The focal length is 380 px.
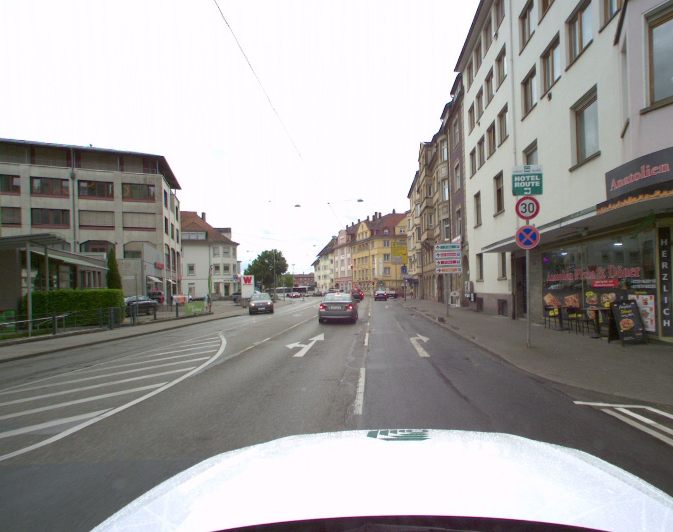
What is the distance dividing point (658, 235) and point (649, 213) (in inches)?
28.4

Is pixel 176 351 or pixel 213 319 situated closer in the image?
pixel 176 351

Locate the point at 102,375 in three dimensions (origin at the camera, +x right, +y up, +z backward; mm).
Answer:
(-4422, -2130, -7944)

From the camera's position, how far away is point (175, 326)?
805 inches

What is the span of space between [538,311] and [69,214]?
44885 mm

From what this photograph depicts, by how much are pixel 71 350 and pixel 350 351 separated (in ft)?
30.2

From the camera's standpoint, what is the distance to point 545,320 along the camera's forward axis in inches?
502

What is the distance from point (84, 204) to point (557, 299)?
45.2 m

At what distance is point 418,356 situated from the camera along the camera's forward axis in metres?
8.40

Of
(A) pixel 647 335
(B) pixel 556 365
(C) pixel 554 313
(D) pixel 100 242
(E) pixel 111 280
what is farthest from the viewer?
(D) pixel 100 242

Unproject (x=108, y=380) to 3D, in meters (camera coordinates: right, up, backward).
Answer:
(-4.04, -2.07, -7.44)

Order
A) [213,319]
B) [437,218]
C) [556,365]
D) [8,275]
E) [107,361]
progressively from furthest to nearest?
[437,218] > [213,319] > [8,275] > [107,361] > [556,365]

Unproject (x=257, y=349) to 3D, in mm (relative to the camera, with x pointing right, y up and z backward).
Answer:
(-1927, -2141, -9943)

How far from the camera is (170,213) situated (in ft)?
167

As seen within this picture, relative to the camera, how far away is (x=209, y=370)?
302 inches

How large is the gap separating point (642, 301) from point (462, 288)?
18467mm

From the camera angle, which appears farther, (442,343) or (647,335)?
(442,343)

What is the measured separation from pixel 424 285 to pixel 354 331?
34.7 metres

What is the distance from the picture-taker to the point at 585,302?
10200 millimetres

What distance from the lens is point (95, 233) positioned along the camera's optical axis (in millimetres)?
42715

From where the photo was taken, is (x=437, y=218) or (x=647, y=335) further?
(x=437, y=218)

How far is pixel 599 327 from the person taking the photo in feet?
29.0

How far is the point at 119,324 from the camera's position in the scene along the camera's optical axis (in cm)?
2119
